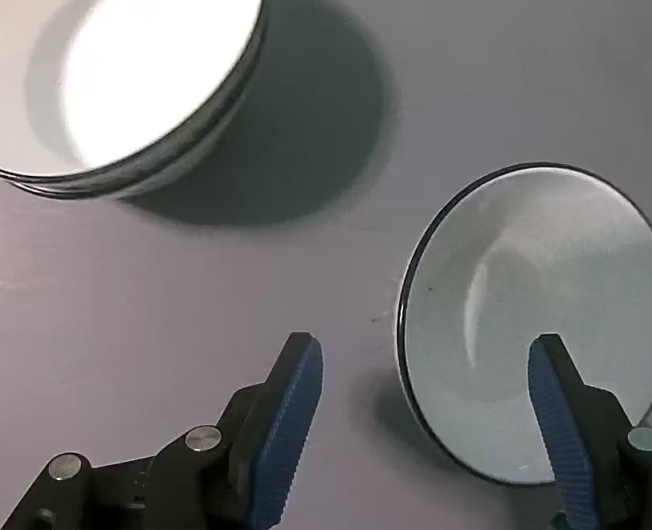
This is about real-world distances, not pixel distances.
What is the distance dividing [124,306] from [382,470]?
0.119 meters

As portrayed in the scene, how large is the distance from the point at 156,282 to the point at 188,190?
3.7 cm

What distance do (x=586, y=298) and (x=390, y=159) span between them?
10.0 centimetres

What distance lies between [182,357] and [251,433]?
0.348 ft

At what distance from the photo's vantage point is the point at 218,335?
0.185 m

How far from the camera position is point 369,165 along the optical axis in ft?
0.639

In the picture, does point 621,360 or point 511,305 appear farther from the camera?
point 511,305

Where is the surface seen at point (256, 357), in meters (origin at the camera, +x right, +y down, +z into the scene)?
(-0.027, 0.035, 0.186)

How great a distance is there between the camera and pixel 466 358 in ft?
0.631

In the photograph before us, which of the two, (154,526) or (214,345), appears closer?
(154,526)

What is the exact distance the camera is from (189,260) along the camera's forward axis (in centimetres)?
18.5

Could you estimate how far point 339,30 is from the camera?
196 millimetres

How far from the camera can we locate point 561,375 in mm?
91

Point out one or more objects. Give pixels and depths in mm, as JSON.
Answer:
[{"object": "single white bowl", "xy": [538, 310], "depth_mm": 197}]

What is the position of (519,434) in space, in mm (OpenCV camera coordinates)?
(69, 65, 167)

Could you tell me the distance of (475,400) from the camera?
18.8 cm

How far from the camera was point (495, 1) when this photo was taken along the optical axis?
0.674 ft
